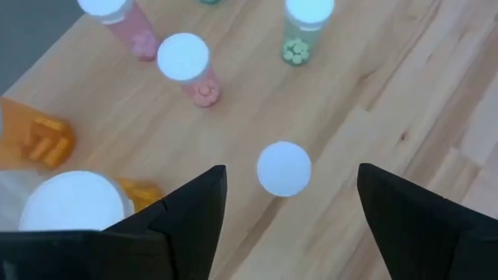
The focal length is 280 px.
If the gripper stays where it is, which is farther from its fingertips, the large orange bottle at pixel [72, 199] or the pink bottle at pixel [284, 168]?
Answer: large orange bottle
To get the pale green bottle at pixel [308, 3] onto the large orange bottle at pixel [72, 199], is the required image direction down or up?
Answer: down
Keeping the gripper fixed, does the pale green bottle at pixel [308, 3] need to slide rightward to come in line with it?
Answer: no
